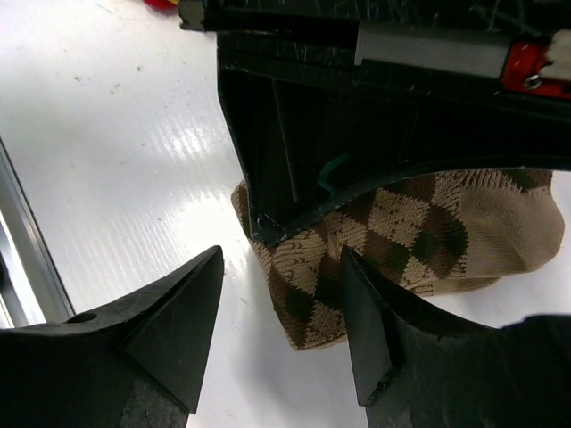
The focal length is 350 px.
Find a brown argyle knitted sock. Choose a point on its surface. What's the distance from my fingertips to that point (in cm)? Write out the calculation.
Where the fingertips would meet: pixel (280, 255), depth ~ 14.9 cm
Brown argyle knitted sock: pixel (451, 231), depth ~ 15.8 cm
Forward = object depth - fingertip depth = 15.8 - 14.9 = 0.9 cm
Right of the fingertips ~ 7.7 cm
Down from the fingertips ~ -1.0 cm
Distance = sqrt(forward**2 + right**2 + down**2) = sqrt(0.9**2 + 7.7**2 + (-1.0)**2) = 7.8 cm
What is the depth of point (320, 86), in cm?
8.5
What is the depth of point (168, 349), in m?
0.09
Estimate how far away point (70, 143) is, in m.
0.19
